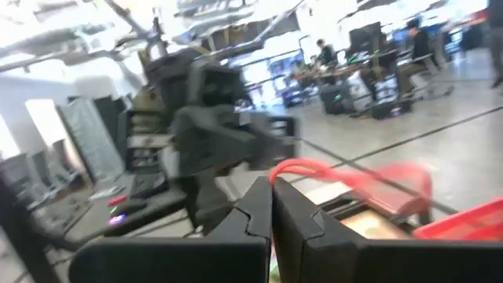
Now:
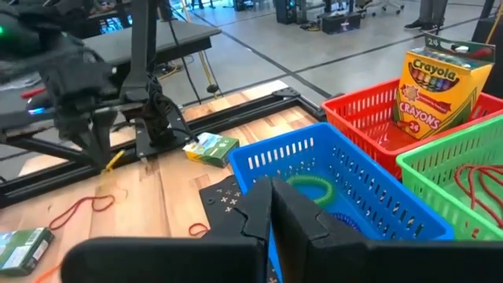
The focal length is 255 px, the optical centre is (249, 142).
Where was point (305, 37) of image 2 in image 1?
[356, 125]
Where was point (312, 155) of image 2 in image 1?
out of view
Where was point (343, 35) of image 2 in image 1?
[395, 120]
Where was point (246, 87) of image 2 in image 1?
[301, 179]
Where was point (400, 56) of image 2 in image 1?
[468, 136]
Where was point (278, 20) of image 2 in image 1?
[327, 112]
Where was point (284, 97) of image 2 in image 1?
[352, 201]
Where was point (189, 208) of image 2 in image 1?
out of view
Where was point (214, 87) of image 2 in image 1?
hidden
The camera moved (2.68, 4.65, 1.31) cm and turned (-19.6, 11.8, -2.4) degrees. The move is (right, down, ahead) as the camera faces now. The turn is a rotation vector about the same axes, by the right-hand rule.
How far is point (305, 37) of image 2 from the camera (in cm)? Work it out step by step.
Match in image 1: (356, 125)
Lens distortion: small
Corrected for the turn = (356, 125) rotated by (19.6, -11.8, 2.4) degrees = (306, 39)
Disparity in y = 39 - 37 = 2 px, too small to triangulate
Estimated depth ≈ 415.2 cm
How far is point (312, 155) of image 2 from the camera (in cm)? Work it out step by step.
Match in image 1: out of view, so can't triangulate
Estimated depth ≈ 28.0 cm
